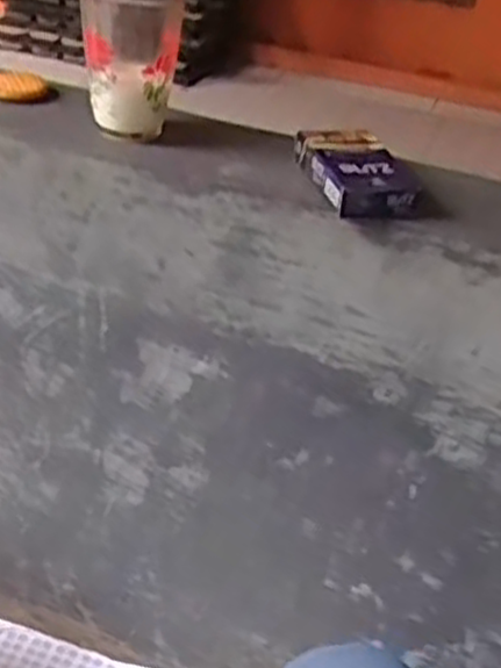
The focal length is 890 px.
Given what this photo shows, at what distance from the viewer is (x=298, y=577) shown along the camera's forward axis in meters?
0.726

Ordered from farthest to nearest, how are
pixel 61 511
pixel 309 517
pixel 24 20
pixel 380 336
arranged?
pixel 24 20
pixel 61 511
pixel 309 517
pixel 380 336

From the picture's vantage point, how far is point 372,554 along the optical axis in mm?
684

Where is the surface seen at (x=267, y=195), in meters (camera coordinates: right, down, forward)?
(0.011, -0.087, 0.575)

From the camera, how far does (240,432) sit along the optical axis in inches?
26.49

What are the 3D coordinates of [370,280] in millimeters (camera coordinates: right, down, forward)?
(77, -34, 573)

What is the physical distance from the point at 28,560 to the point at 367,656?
1.362ft

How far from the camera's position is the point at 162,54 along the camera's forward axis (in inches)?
23.42

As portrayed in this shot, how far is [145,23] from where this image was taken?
581 millimetres

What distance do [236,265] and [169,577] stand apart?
0.326m

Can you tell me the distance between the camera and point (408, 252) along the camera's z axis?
1.832ft

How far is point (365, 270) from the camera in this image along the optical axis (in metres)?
0.571

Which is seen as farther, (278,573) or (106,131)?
(278,573)

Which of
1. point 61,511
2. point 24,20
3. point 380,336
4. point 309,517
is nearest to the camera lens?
point 380,336

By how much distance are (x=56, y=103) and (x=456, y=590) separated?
47.1 centimetres

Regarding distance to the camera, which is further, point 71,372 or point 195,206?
point 71,372

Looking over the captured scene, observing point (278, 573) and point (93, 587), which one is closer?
point (278, 573)

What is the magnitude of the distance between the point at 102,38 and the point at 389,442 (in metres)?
0.334

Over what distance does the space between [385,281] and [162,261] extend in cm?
15.7

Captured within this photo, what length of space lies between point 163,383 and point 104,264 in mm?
101

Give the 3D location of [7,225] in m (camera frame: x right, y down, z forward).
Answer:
(-0.176, -0.077, 0.650)

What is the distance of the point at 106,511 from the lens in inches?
30.15

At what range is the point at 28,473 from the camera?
775mm
